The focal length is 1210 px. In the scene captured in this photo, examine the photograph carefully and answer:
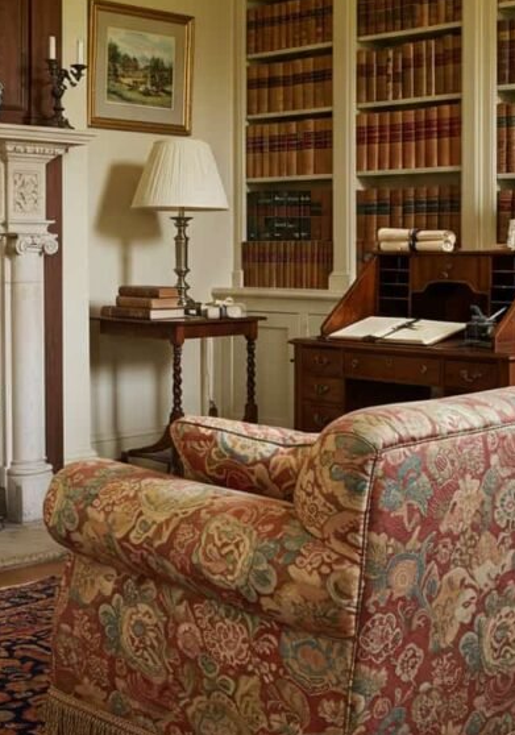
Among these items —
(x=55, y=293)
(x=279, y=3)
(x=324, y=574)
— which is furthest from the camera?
(x=279, y=3)

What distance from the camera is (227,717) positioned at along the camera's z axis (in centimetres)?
219

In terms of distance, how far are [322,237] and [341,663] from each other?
13.2 feet

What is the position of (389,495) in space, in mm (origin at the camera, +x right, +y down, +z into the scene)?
(210, 205, 1969)

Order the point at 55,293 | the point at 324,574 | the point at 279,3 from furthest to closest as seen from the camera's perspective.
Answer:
1. the point at 279,3
2. the point at 55,293
3. the point at 324,574

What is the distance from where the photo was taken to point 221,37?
19.9 feet

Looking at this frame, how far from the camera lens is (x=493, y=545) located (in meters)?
2.21

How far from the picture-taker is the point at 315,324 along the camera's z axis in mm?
5876

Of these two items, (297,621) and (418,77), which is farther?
(418,77)

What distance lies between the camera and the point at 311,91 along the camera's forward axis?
5847 mm

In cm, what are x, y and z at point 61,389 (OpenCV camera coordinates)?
(-81, 9, 499)

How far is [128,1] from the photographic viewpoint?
5.63 meters

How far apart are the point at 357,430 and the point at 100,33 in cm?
400

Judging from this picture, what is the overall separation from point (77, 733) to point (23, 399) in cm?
238

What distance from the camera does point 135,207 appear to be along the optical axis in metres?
5.43

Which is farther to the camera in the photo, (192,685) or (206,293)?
(206,293)

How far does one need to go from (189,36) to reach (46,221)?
1602 mm

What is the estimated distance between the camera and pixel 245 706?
2151 mm

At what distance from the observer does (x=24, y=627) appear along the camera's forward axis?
3.42 meters

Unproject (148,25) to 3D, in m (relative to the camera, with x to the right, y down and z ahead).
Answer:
(-0.52, -1.64, 5.69)

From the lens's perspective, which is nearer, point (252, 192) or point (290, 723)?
point (290, 723)

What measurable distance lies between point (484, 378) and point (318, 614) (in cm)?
229

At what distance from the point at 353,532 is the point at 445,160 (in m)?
3.64
